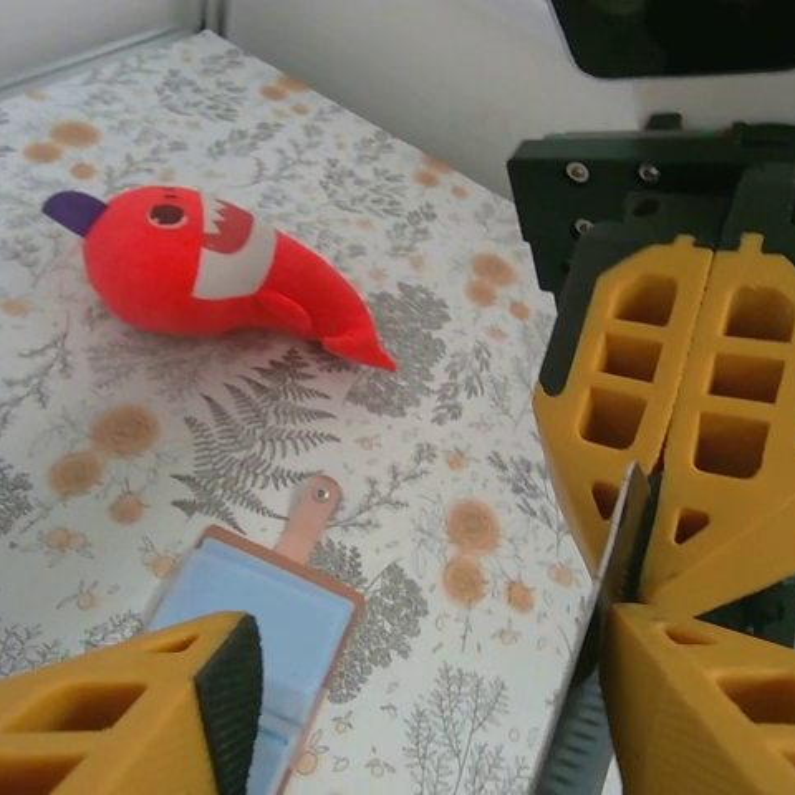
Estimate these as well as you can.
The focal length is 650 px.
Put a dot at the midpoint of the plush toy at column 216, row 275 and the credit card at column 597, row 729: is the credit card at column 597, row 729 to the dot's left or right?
right
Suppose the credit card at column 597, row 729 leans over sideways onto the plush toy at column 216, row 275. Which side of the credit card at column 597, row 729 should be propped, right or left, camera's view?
left
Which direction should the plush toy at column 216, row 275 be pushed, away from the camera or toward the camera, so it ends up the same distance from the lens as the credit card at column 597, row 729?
toward the camera
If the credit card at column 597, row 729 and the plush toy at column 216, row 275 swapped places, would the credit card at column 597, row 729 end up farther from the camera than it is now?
yes
